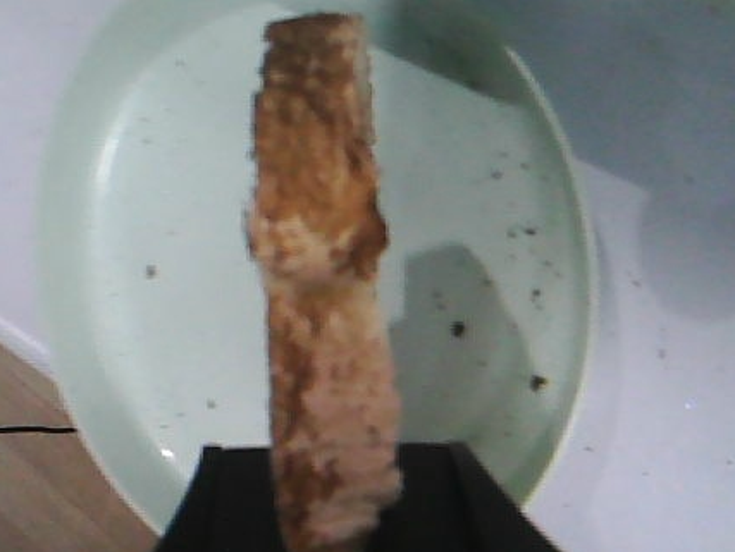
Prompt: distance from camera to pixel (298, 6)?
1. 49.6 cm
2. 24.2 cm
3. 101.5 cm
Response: 2. 24.2 cm

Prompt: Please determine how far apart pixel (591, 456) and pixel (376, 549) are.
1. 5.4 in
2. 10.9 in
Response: 1. 5.4 in

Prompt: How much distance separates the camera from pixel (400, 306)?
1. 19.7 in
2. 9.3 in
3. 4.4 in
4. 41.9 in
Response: 2. 9.3 in

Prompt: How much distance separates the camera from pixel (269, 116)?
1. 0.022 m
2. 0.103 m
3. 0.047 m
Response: 2. 0.103 m

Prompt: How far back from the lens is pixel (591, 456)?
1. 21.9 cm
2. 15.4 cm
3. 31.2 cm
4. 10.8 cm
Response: 1. 21.9 cm

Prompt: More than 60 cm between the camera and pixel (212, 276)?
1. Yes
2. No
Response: 2. No

